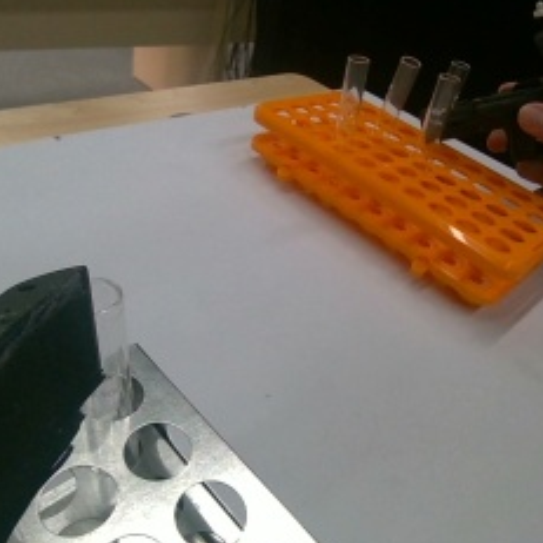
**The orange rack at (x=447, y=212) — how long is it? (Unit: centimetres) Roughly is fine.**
I make the orange rack at (x=447, y=212) about 24 cm.

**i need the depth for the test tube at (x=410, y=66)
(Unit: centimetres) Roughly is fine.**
The depth is 36 cm.

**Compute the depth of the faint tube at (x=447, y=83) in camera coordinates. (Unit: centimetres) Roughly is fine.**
Somewhere near 35 cm.

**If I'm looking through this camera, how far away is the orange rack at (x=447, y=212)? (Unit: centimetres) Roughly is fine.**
35 cm, roughly.

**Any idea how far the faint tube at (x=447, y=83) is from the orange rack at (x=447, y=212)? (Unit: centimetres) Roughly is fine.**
They're about 9 cm apart.

